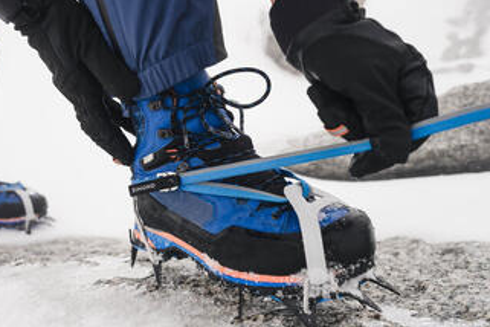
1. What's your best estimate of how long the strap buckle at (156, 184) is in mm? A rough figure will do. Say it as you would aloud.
Sixty-six millimetres.
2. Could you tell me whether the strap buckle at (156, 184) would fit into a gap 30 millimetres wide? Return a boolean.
True
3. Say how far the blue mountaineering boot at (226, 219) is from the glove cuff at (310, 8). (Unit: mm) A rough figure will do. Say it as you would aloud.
Two hundred forty-one millimetres.
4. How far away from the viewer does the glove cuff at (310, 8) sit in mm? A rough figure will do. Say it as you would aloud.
Four hundred forty-eight millimetres.
